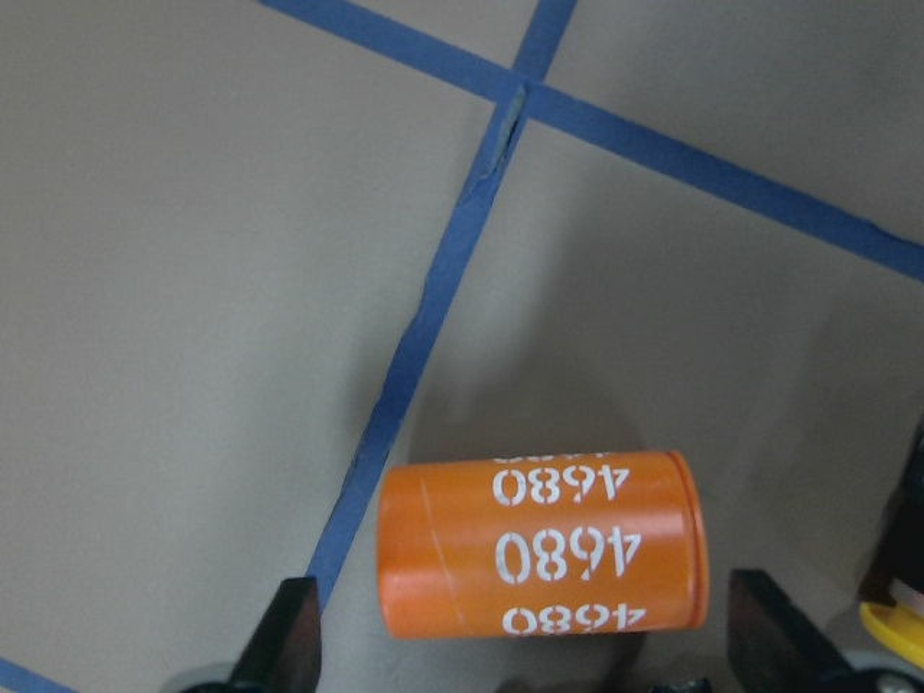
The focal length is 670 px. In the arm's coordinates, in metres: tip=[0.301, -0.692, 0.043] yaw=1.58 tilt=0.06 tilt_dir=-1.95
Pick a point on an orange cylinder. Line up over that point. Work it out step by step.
Orange cylinder: at (540, 547)
Where the gripper would land: (517, 584)
Offset right in the picture ≈ 0.005 m
Offset up in the picture ≈ 0.009 m
Picture right, in the arm's axes = (cos(yaw), sin(yaw)) = (cos(1.58), sin(1.58)) = (-0.009, 1.000)
Picture up, in the arm's axes = (-sin(yaw), cos(yaw)) = (-1.000, -0.009)
Move = offset right × picture right + offset up × picture up = 0.005 × (-0.009, 1.000) + 0.009 × (-1.000, -0.009) = (-0.009, 0.005) m
New position = tip + move = (0.301, -0.692) + (-0.009, 0.005) = (0.292, -0.687) m
Length of the move = √((-0.009)² + 0.005²) = 0.010 m
Lined up before moving (within 0.02 m)? 0.010 < 0.02, so yes
